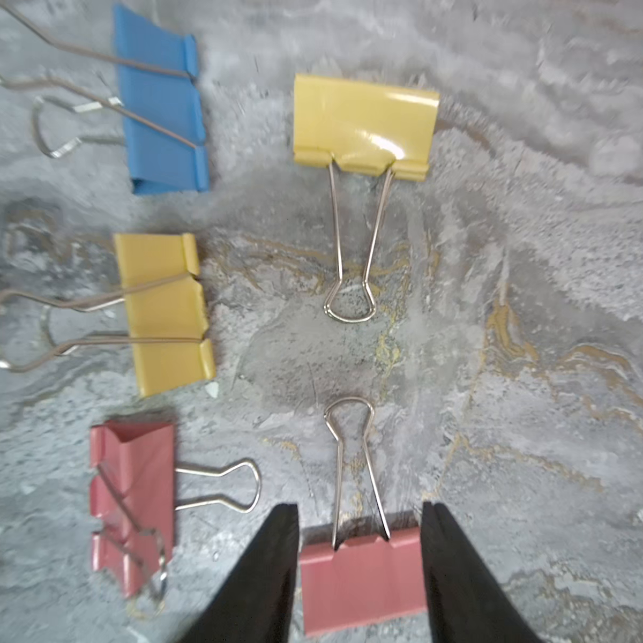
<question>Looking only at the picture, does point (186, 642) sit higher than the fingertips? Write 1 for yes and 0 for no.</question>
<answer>0</answer>
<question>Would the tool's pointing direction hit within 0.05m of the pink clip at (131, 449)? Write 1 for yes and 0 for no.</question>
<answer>0</answer>
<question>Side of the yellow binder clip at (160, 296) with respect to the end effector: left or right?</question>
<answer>Left</answer>
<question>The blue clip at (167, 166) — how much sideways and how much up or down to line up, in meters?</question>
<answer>0.069m to the left / 0.076m up</answer>
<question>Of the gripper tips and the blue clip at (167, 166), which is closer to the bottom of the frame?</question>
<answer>The gripper tips</answer>
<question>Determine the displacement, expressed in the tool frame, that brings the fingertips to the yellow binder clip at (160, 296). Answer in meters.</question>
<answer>0.071m to the left / 0.038m up / 0.051m forward</answer>
